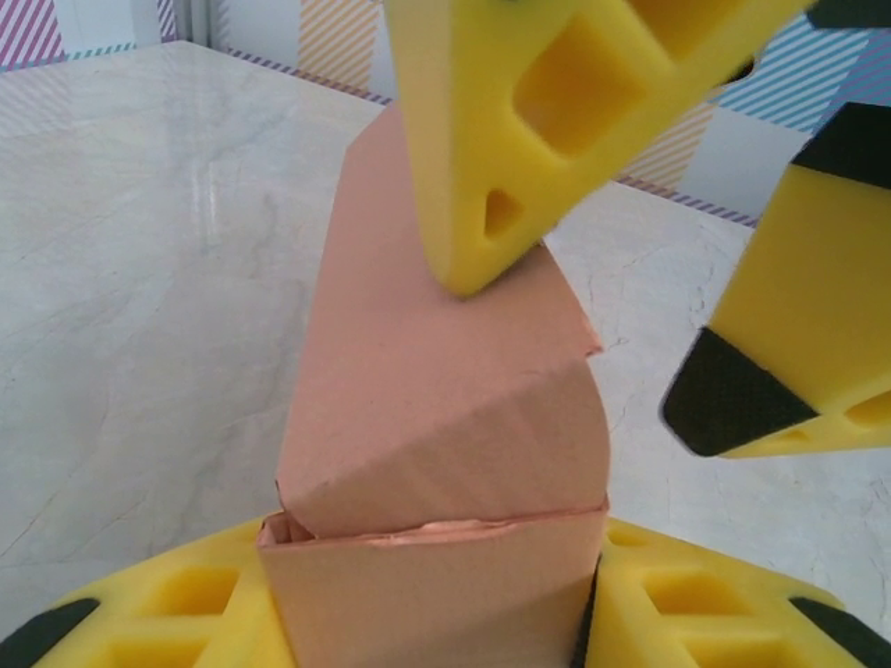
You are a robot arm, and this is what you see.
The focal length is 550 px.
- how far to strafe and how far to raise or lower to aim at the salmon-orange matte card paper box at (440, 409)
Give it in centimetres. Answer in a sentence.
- Aiming the tool tip at the salmon-orange matte card paper box at (440, 409) without moving forward requires 0.1 centimeters left and 4.1 centimeters up.
